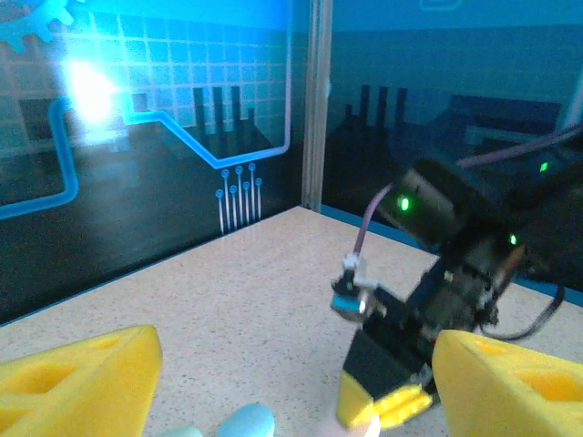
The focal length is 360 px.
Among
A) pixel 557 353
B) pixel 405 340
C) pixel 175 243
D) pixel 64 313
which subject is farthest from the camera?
pixel 175 243

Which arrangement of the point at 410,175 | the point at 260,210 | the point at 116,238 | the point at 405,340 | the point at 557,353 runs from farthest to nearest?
the point at 260,210 → the point at 116,238 → the point at 557,353 → the point at 410,175 → the point at 405,340

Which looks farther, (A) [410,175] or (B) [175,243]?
(B) [175,243]

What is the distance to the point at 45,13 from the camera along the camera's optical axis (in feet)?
1.476

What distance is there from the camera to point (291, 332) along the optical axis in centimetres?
48.9

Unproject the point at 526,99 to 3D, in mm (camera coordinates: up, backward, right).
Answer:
(196, -581, 389)

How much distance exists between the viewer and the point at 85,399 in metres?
0.062

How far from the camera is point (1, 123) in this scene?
449 mm

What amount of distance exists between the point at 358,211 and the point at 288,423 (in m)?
0.588

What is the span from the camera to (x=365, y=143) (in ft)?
2.653

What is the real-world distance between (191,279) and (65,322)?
0.618ft

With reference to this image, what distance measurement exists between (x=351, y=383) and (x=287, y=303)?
0.937ft

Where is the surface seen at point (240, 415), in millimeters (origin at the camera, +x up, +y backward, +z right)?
(-195, -347, -51)

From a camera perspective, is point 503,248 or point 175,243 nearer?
point 503,248

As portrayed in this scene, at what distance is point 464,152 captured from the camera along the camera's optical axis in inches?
26.36

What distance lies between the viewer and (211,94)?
0.662m

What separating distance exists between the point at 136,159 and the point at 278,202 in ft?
1.235

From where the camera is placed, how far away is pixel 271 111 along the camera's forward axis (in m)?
0.779

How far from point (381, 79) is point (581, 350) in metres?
0.574

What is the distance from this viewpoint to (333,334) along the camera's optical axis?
19.16 inches

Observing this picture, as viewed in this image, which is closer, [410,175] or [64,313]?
[410,175]

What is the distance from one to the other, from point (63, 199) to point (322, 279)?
42.6 cm

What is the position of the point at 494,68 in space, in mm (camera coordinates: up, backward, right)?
(255, -599, 346)
